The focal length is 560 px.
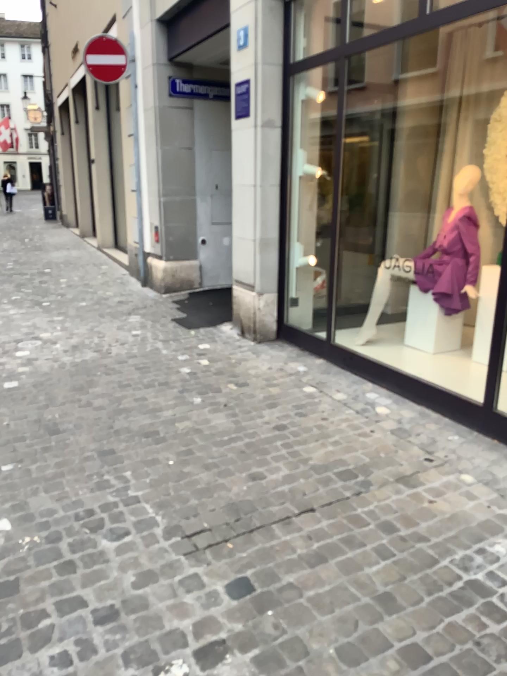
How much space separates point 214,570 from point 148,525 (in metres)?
0.41

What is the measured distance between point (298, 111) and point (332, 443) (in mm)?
2859

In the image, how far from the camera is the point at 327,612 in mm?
1821

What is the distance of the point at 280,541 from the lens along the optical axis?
218 centimetres

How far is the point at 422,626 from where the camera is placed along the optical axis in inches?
69.3

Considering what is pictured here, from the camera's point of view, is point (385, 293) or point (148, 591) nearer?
point (148, 591)

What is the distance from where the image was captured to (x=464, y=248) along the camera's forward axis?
162 inches

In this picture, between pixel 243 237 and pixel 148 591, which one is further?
pixel 243 237

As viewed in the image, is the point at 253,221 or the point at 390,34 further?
the point at 253,221

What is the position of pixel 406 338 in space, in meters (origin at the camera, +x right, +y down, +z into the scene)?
(1.22, 0.06, 4.39)

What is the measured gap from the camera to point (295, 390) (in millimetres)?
3721

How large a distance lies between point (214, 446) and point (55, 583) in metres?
1.15

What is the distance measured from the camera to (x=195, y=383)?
3.90m

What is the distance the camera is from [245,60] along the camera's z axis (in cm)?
434

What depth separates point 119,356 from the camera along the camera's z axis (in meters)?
4.48

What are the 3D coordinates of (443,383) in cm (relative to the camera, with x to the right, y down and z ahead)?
(122, 33, 354)

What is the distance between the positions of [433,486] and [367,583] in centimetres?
75

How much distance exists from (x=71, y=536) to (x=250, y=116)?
3384 mm

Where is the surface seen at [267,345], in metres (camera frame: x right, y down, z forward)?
(0.12, 0.13, 4.69)

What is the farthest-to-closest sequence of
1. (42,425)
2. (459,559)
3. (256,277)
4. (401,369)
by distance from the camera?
1. (256,277)
2. (401,369)
3. (42,425)
4. (459,559)

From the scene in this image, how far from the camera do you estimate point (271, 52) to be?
4309 millimetres

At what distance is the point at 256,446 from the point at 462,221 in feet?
7.83

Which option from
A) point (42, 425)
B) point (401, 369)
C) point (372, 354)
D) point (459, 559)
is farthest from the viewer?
point (372, 354)
